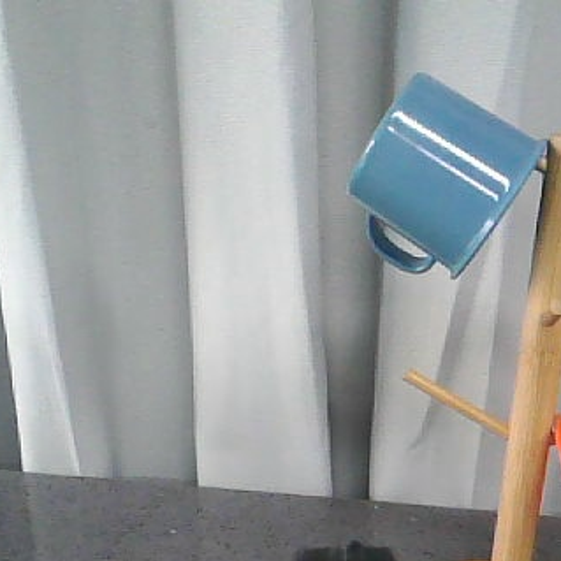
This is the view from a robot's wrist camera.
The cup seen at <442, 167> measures 0.067 m across.
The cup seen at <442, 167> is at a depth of 0.374 m.
